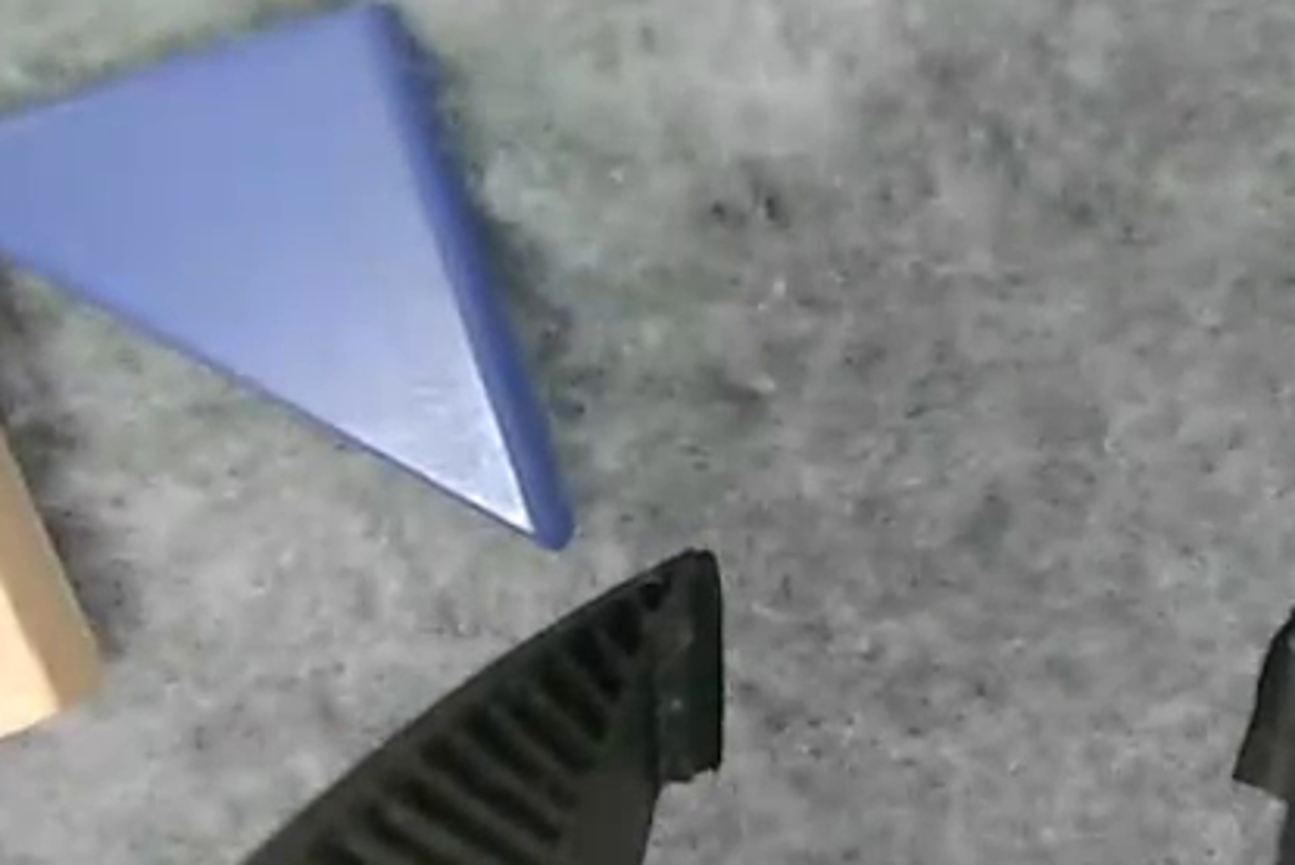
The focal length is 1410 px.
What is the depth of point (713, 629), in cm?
11.8
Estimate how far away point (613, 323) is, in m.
0.131
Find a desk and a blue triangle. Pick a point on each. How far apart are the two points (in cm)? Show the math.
Desk: pixel (1034, 95), depth ≈ 12.9 cm
Blue triangle: pixel (288, 266), depth ≈ 12.2 cm
Gap across the image ≈ 6.7 cm
Depth gap = 12.9 - 12.2 = 0.7 cm
Total distance = √(gap across the image² + depth gap²) = √(6.7² + 0.7²) = 6.7 cm
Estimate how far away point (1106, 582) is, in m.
0.136
